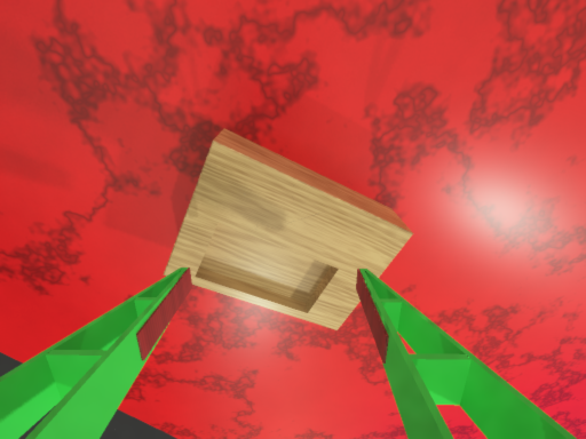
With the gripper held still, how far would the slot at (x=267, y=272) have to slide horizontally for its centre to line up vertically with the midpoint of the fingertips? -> 0.016 m.
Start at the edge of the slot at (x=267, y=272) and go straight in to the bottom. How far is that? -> 0.008 m.
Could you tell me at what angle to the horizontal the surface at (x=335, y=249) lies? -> 0°.
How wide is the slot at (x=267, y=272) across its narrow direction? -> 0.035 m.
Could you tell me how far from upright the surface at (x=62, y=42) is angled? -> 90°.
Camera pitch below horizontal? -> 62°.
